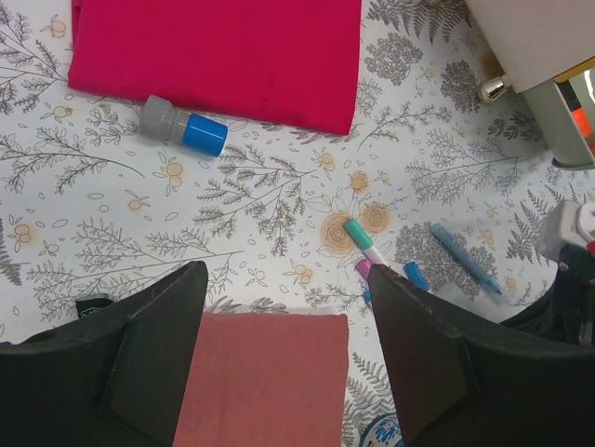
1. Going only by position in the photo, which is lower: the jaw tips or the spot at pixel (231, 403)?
the spot at pixel (231, 403)
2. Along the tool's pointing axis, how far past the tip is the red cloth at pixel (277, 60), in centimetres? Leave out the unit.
23.6
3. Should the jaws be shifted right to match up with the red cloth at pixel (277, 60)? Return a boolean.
false
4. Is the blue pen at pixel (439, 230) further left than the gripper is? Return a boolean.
false
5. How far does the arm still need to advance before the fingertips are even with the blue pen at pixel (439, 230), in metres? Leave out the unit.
0.154
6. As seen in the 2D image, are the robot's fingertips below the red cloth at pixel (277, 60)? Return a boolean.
true
